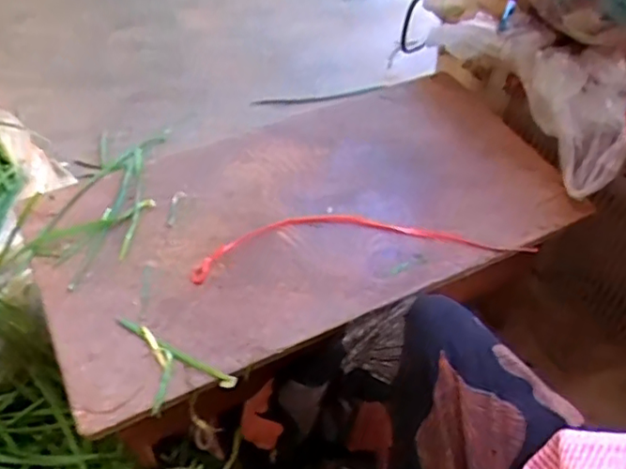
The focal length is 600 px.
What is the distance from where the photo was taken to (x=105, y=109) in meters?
1.16

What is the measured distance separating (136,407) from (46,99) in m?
0.86

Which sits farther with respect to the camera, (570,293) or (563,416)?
(570,293)

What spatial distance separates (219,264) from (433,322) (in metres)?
0.25

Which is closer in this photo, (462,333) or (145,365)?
(462,333)

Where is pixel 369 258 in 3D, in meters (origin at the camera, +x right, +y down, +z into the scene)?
(0.059, 0.025, 0.630)

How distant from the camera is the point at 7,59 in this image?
1237 millimetres

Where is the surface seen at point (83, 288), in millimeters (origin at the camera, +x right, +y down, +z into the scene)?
(-226, 53, 593)

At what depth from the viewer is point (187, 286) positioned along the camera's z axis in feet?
1.97

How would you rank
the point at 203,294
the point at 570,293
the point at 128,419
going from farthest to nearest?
the point at 570,293
the point at 203,294
the point at 128,419

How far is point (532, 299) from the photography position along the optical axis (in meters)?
0.86

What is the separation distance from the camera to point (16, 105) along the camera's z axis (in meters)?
1.17

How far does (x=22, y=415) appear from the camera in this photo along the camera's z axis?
0.67 metres

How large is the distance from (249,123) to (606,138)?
0.64 m

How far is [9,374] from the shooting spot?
2.206 ft

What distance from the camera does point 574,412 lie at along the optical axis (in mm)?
431

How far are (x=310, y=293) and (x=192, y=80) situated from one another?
2.336 ft

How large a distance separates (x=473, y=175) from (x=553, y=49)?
160 mm

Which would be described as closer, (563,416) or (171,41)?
(563,416)

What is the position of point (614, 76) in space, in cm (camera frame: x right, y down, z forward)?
(31.5, -16.5, 63.0)

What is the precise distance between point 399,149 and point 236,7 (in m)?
0.71

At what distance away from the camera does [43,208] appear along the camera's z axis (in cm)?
64.9

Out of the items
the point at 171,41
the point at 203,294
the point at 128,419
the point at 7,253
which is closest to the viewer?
the point at 128,419
